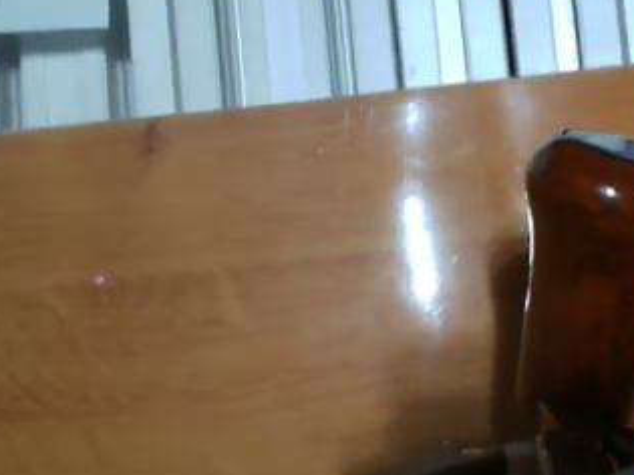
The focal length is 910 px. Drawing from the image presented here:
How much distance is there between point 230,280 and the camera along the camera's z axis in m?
0.366

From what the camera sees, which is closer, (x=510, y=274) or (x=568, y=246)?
(x=568, y=246)

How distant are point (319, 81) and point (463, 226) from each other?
0.084 meters

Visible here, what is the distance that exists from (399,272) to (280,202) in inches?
2.17

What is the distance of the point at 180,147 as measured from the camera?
0.373 metres

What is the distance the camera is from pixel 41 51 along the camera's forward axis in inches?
15.21

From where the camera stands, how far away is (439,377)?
0.352 meters

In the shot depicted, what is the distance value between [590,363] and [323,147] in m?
0.197

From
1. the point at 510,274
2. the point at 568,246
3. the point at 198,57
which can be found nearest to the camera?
the point at 568,246

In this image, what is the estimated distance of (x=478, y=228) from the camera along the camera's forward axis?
356 mm

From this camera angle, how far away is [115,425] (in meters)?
0.365

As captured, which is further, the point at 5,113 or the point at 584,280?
the point at 5,113

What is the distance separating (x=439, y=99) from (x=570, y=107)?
5.3 centimetres

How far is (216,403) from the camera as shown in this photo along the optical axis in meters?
0.361

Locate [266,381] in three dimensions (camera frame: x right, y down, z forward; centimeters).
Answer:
(-1.9, 5.6, 36.0)

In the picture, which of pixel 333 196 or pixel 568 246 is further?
pixel 333 196

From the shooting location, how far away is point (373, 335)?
0.357 m

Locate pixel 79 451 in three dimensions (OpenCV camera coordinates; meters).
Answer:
(-0.090, 0.082, 0.366)

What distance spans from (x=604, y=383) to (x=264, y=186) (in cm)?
20.2

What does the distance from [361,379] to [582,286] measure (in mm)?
186

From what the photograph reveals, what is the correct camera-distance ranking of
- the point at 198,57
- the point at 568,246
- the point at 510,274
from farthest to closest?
1. the point at 198,57
2. the point at 510,274
3. the point at 568,246

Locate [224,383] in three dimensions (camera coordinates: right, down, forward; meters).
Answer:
(-0.035, 0.057, 0.362)

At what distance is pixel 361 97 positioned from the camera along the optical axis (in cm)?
36.6
